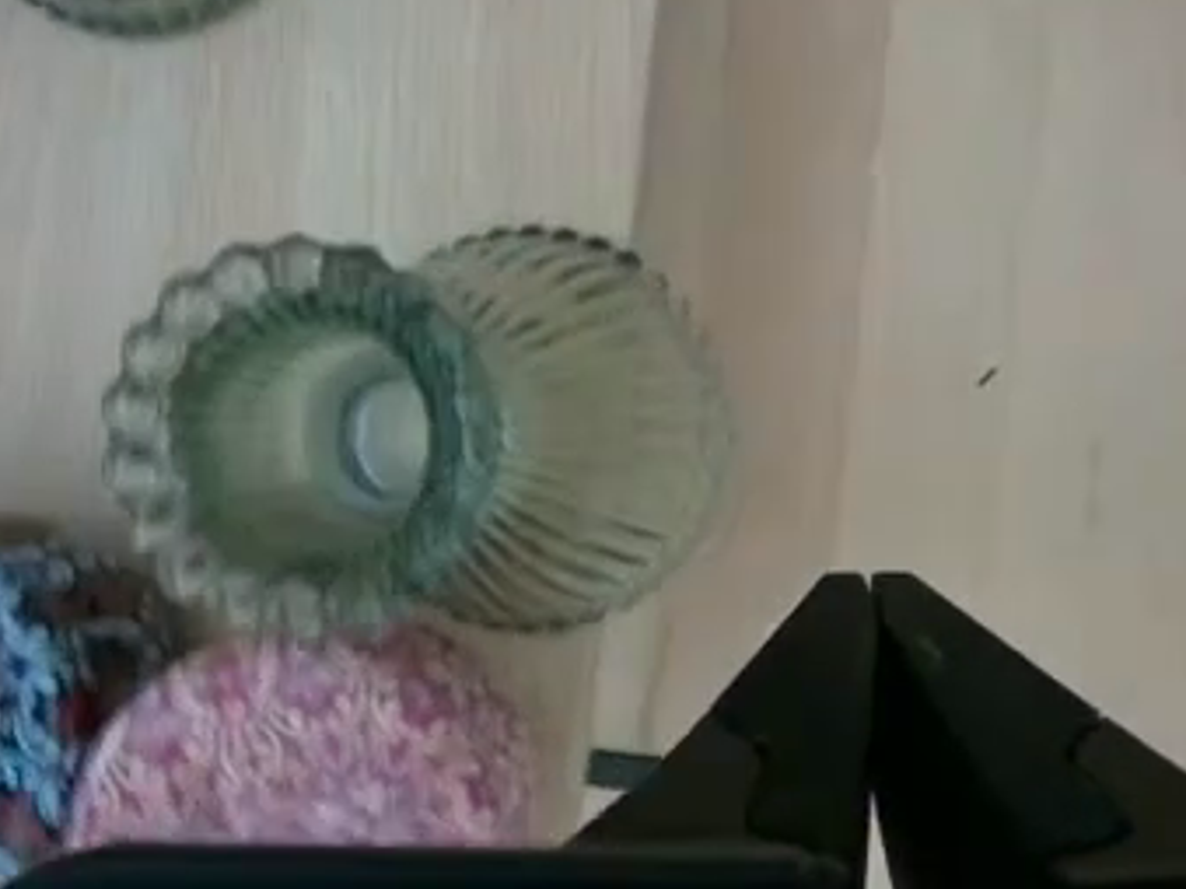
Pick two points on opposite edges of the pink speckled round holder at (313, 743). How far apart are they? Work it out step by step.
Actual span ≈ 6.0 cm
Opposite edges: (98, 739), (525, 735)
Apparent span = √((525 − 98)² + (739 − 735)²) = 427 px
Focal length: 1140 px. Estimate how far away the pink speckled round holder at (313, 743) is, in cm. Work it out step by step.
Distance from the camera = focal length × actual span / apparent span = 1140 × 6.0 / 427 = 16.0 cm
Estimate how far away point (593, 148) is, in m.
0.199
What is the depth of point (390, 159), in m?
0.201
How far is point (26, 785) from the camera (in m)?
0.161
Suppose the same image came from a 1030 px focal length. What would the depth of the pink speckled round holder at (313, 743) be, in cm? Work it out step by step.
Distance from the camera = focal length × actual span / apparent span = 1030 × 6.0 / 427 = 14.5 cm
